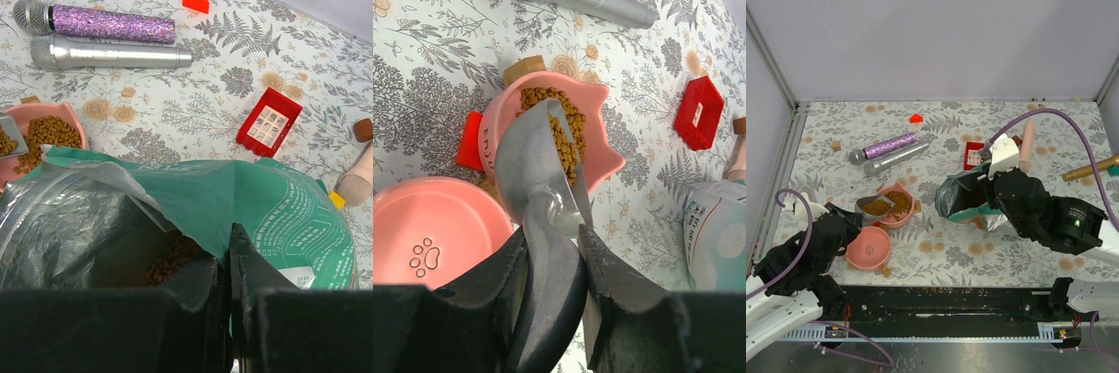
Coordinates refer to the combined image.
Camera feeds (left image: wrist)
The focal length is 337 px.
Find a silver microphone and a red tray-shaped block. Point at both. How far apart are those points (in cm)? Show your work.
Silver microphone: at (116, 54), depth ≈ 50.7 cm
Red tray-shaped block: at (269, 121), depth ≈ 54.4 cm
Offset in the image plane ≈ 25.4 cm
Depth offset = 54.4 − 50.7 = 3.7 cm
Distance = √(offset in the image plane² + depth offset²) = √(25.4² + 3.7²) = 25.7 cm
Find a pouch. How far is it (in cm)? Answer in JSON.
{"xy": [288, 211], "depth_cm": 18.1}
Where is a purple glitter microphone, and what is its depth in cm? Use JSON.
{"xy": [108, 23], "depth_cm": 51.5}
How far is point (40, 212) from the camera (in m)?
0.182
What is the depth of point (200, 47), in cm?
57.4
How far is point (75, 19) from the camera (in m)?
0.503
